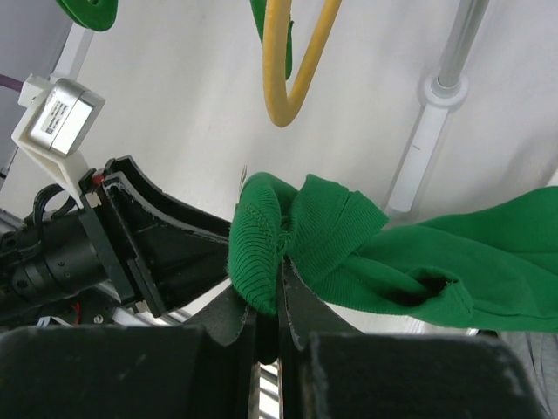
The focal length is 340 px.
**Checking: how far is pixel (436, 104) from my camera right now?**
The distance from the camera to pixel (436, 104) is 448 mm.

**Tell me the distance from the viewpoint to pixel (185, 255).**
Along the camera's viewing axis, pixel (185, 255) is 235 mm out.

**Estimate the distance that separates pixel (540, 260) and pixel (436, 104).**
In the real scene, pixel (540, 260) and pixel (436, 104) are separated by 227 mm, point to point.

**Checking: how far is pixel (46, 308) from my camera right now?**
The camera depth at pixel (46, 308) is 504 mm.

**Which one's further back, pixel (540, 260) or pixel (403, 187)?**
Out of pixel (540, 260) and pixel (403, 187), the one further from the camera is pixel (403, 187).

**Pixel (46, 308) to pixel (185, 255), how far?**
A straight line from pixel (46, 308) to pixel (185, 255) would be 407 mm long.

